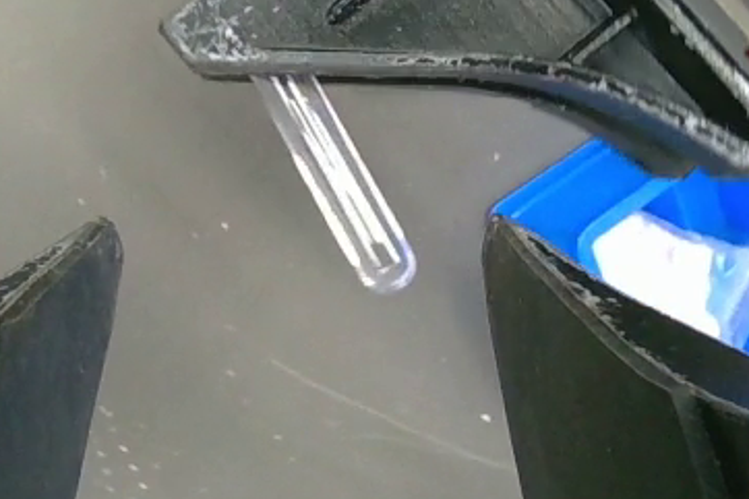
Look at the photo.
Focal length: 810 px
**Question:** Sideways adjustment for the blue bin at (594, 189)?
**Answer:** Right by 0.159 m

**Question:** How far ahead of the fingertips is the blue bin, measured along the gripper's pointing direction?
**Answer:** 0.191 m

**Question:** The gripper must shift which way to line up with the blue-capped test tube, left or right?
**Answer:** Right

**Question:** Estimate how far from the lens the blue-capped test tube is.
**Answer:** 0.177 m

